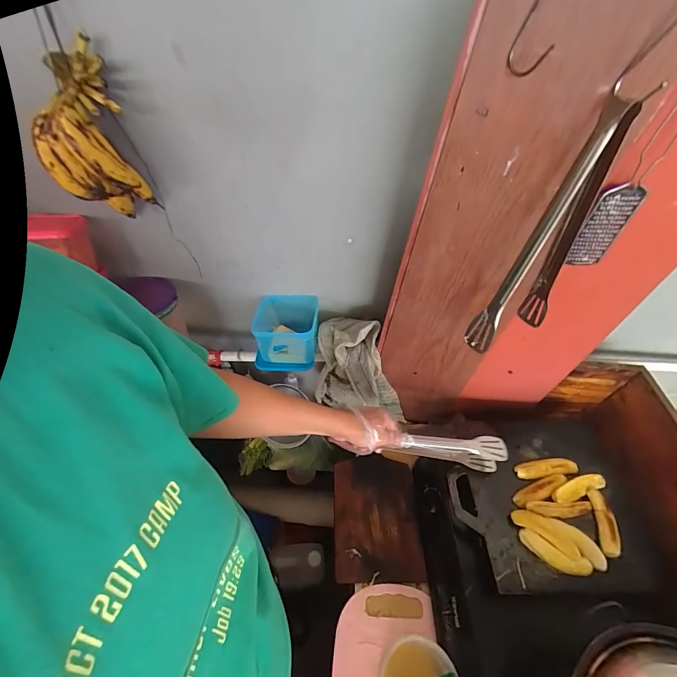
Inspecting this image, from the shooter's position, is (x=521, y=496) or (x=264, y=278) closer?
(x=521, y=496)

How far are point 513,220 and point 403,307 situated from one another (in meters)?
0.205

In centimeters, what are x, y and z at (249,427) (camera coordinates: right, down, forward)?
(-13.4, 13.3, 50.0)

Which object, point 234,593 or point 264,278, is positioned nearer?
point 234,593

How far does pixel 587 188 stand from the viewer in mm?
389

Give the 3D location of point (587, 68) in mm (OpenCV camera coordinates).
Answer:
(232, -252, 325)

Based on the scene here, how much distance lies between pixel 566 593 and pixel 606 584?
0.213 ft

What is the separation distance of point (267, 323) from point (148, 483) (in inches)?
22.67

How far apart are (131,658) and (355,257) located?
63.5 cm

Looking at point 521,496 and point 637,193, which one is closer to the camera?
point 637,193

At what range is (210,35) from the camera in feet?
1.596

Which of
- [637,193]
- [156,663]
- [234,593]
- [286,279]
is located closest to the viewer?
[156,663]

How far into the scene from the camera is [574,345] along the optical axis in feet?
2.065

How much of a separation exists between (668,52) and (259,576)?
2.043ft

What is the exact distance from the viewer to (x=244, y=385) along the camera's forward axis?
19.56 inches

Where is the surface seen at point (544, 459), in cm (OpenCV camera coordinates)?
(39.8, 23.5, 66.8)

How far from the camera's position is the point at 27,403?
0.174 meters

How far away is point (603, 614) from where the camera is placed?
51.9 cm

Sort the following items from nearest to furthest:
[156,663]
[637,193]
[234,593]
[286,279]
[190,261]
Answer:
[156,663], [234,593], [637,193], [190,261], [286,279]

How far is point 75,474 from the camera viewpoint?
18.4cm

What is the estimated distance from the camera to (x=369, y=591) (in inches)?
25.11

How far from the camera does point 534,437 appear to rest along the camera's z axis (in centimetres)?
69.4

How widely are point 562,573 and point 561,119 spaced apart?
64.1cm
